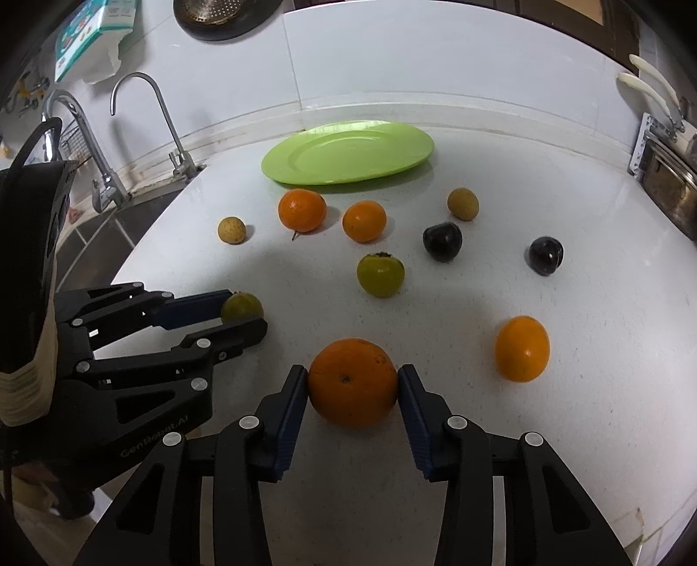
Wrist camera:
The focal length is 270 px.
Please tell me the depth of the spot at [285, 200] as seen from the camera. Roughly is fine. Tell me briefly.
The depth is 199 mm.

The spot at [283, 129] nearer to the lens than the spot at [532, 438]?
no

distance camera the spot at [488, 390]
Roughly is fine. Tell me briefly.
Roughly 125 mm from the viewpoint.

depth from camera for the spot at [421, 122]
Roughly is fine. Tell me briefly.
370 mm from the camera.

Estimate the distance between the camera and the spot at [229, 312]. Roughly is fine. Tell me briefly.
I'd estimate 149 mm.

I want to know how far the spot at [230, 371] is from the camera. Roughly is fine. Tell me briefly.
The spot at [230, 371] sits about 150 mm away.

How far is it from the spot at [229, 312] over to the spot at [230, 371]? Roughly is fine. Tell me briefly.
37 mm or so.

